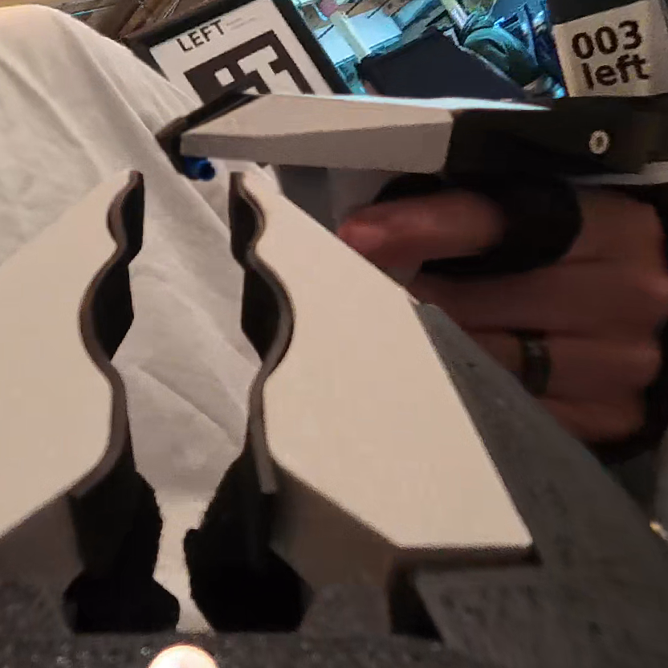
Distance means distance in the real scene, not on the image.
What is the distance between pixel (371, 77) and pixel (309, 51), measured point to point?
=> Roughly 606mm in a straight line.
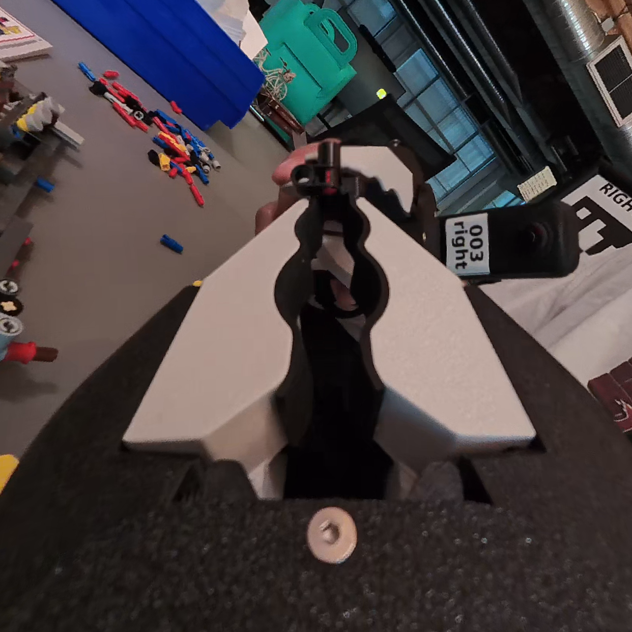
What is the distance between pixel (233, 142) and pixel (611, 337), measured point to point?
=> Roughly 497mm in a straight line.
